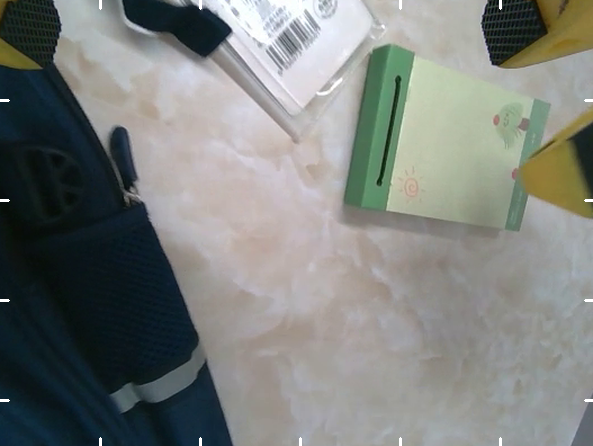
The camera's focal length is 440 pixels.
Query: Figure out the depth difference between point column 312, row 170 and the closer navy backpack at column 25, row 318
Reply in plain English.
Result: Depth-wise, point column 312, row 170 exceeds the navy backpack at column 25, row 318 by 10.3cm.
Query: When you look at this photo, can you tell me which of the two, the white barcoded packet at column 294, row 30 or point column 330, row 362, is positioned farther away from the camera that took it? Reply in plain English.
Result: Comparing the white barcoded packet at column 294, row 30 with point column 330, row 362, the object at greater depth is point column 330, row 362.
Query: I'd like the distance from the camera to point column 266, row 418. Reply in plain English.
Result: Judging by eye, point column 266, row 418 is 26.4cm from the camera.
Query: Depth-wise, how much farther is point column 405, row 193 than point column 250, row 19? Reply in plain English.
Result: Measured from the camera, point column 405, row 193 sits behind point column 250, row 19 by 4.6cm.
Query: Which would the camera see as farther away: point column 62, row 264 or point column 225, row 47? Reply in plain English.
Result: Ranking point column 62, row 264 and point column 225, row 47 by depth, the farther comes out as point column 225, row 47.
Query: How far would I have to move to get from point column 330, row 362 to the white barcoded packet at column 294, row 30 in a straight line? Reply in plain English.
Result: Point column 330, row 362 and the white barcoded packet at column 294, row 30 are 19.6cm apart.
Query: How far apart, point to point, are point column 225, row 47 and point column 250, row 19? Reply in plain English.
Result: The direct distance between point column 225, row 47 and point column 250, row 19 works out to 2.0cm.
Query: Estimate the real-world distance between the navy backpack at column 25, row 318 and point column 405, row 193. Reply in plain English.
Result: In the real scene, the navy backpack at column 25, row 318 and point column 405, row 193 are separated by 20.5cm, point to point.
